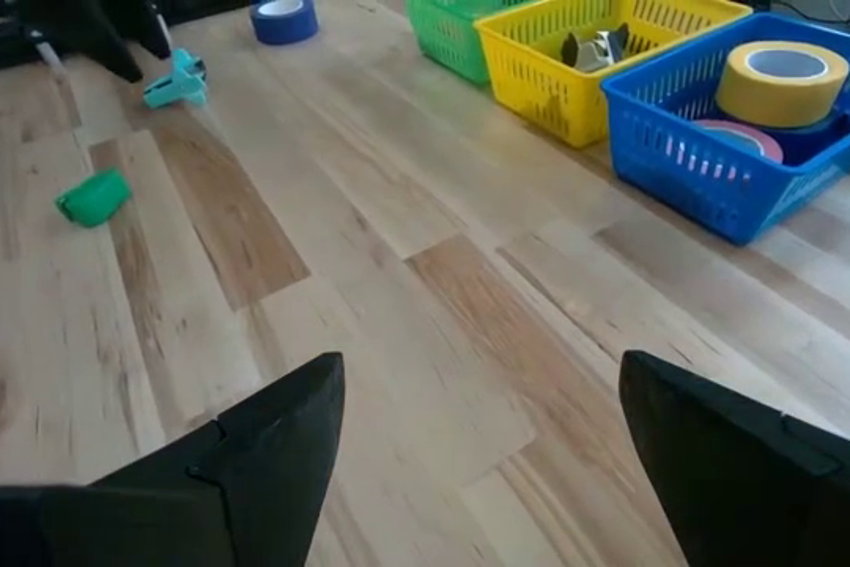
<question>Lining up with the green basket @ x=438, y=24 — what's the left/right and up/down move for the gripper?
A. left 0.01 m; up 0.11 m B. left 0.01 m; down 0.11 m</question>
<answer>A</answer>
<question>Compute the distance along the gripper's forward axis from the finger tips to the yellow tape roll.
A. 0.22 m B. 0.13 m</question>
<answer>A</answer>
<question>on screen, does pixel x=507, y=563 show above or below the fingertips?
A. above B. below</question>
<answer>B</answer>
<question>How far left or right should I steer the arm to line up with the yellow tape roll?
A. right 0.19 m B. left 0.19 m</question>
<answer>A</answer>
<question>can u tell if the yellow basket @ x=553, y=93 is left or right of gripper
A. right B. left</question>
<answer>A</answer>
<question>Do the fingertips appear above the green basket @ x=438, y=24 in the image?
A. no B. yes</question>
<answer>A</answer>
